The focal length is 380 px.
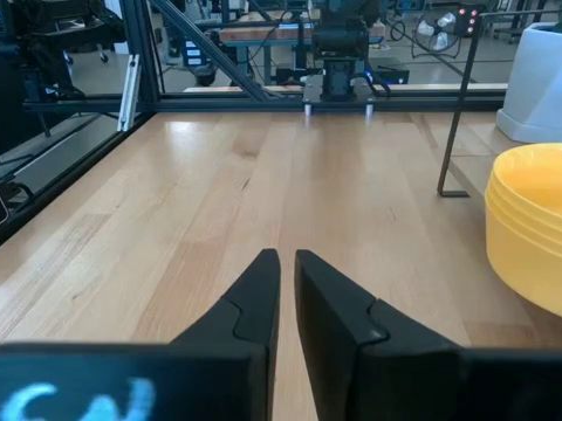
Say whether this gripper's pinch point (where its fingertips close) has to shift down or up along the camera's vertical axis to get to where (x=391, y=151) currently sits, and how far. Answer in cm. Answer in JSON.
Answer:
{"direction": "up", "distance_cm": 10.1}

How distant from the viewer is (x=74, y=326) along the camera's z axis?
10.94 inches

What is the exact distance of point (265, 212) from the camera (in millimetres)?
414

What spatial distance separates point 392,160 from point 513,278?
28.7 cm

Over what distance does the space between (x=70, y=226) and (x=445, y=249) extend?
383mm

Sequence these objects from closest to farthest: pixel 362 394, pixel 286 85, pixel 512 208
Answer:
pixel 362 394, pixel 512 208, pixel 286 85

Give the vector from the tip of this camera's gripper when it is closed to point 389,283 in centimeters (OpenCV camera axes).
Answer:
(8.5, 4.1, 20.5)

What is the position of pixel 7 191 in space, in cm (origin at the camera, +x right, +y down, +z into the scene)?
(-31.6, -2.2, 41.2)

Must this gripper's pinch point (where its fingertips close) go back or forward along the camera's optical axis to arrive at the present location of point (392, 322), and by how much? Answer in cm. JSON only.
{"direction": "back", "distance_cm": 4.3}

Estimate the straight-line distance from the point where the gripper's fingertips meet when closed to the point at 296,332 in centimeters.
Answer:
18.2

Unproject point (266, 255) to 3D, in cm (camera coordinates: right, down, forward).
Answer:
(-0.4, 1.2, 9.8)

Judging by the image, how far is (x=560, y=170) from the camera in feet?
0.951

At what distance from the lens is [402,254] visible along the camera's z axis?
0.346 m

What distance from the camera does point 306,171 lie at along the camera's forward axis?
0.499 metres

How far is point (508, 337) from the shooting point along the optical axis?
0.268 meters

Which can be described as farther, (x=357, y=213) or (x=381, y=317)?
(x=357, y=213)

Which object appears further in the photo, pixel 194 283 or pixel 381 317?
pixel 194 283

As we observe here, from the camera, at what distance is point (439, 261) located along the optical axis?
0.335 m

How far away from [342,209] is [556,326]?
0.200m

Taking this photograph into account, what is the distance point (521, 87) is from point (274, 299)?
624 mm

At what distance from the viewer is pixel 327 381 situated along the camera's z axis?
7.8cm

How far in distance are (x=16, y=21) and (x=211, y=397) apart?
847 mm

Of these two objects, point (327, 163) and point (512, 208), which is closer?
point (512, 208)

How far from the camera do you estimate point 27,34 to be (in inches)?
26.00

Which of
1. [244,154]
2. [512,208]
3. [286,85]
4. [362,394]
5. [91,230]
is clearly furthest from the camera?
[286,85]

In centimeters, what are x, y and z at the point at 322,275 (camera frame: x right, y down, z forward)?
(0.9, 1.5, 8.8)

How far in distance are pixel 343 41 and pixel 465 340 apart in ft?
1.685
